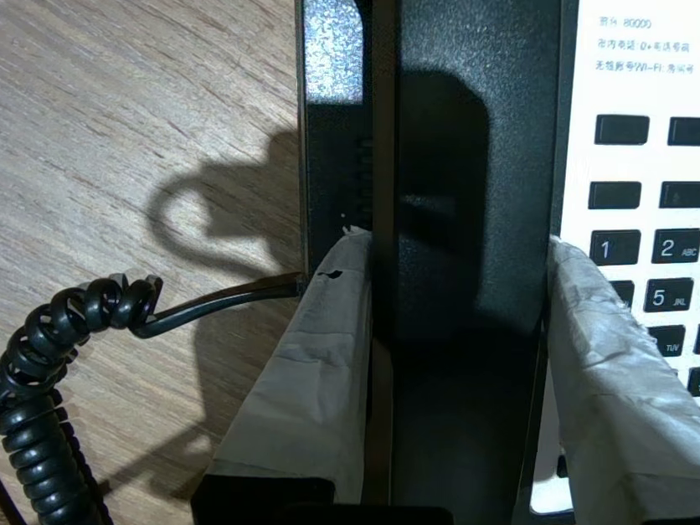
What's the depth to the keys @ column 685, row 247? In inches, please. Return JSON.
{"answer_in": 5.8}
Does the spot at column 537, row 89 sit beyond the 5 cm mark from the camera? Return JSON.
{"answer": true}
